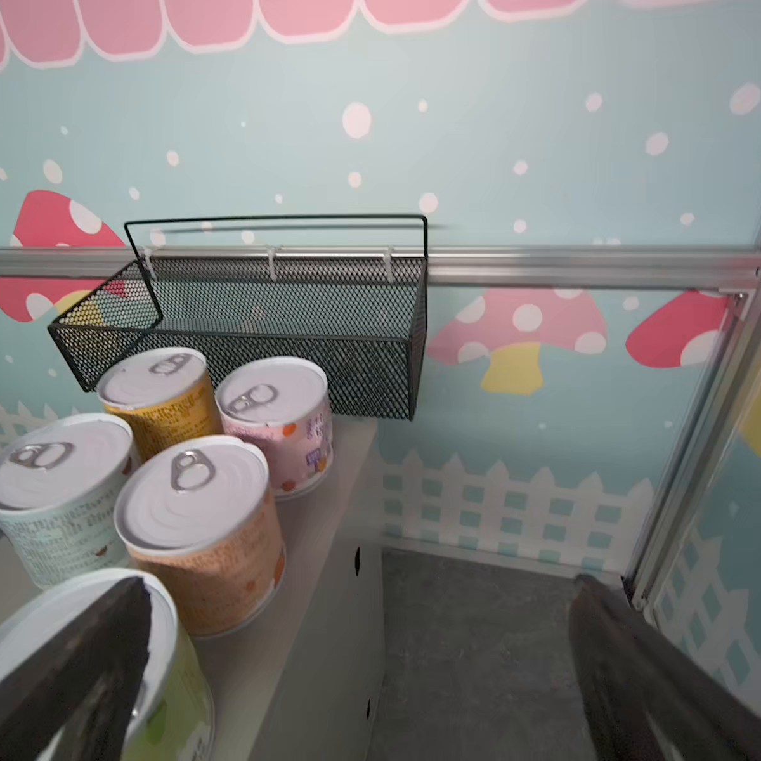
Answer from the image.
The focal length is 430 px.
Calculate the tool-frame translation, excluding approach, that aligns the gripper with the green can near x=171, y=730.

64 mm to the left, 88 mm down

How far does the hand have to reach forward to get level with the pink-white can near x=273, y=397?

around 179 mm

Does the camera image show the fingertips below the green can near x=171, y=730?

no

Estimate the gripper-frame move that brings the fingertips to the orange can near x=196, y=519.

74 mm to the left, 65 mm down, 89 mm forward

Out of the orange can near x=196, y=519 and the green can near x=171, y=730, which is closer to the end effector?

the green can

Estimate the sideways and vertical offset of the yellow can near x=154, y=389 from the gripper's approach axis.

139 mm to the left, 61 mm down

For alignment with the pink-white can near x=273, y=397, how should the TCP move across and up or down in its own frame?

53 mm to the left, 57 mm down

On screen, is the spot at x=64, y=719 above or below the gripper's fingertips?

below

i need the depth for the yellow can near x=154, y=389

around 297 mm

